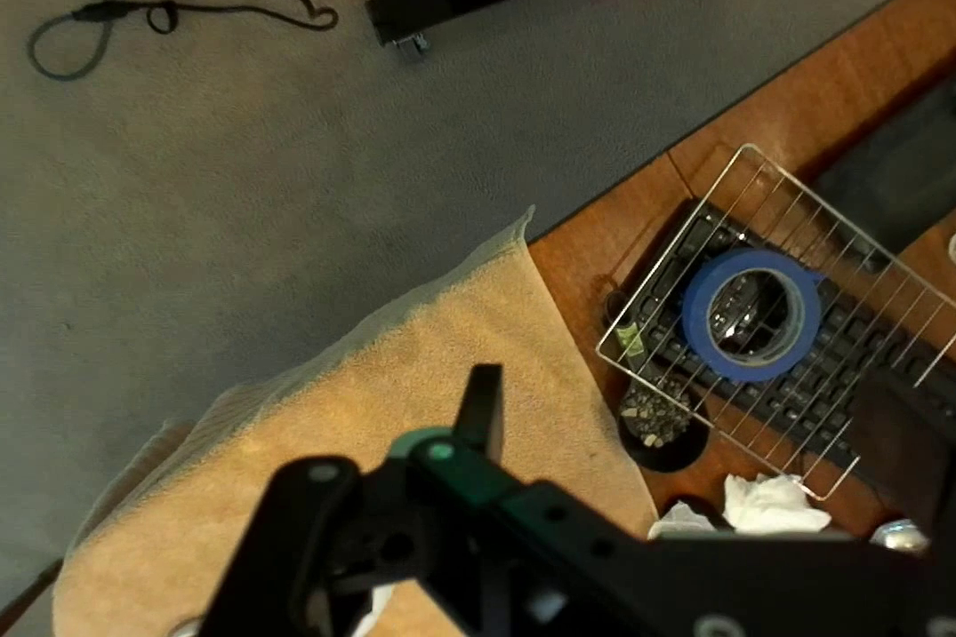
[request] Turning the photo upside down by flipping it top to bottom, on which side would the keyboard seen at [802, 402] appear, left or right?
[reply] Right
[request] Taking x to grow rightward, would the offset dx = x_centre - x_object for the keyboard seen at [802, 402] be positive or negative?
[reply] Negative
